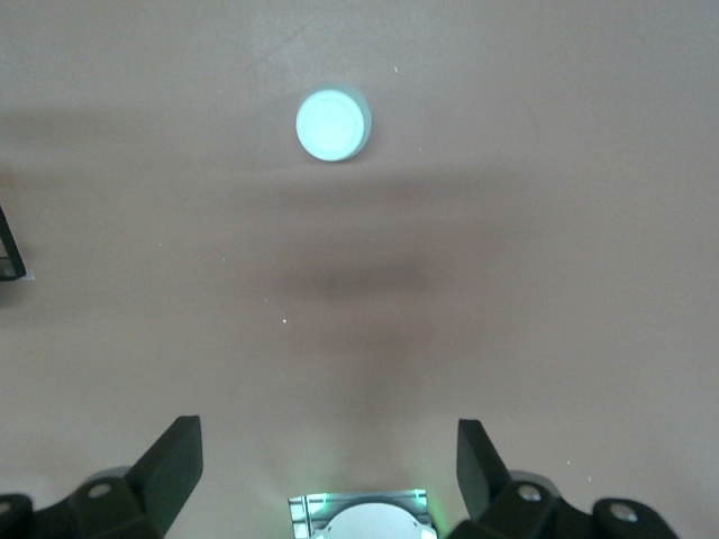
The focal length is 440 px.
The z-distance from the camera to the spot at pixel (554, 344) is 0.536 metres.
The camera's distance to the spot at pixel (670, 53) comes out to 0.416 metres.
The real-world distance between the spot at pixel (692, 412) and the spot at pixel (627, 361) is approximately 0.138 metres.
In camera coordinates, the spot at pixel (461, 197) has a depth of 0.465 metres.
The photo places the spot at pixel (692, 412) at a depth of 0.581 metres.
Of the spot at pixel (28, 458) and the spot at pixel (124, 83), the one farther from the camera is the spot at pixel (28, 458).
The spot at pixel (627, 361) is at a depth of 0.548 metres.
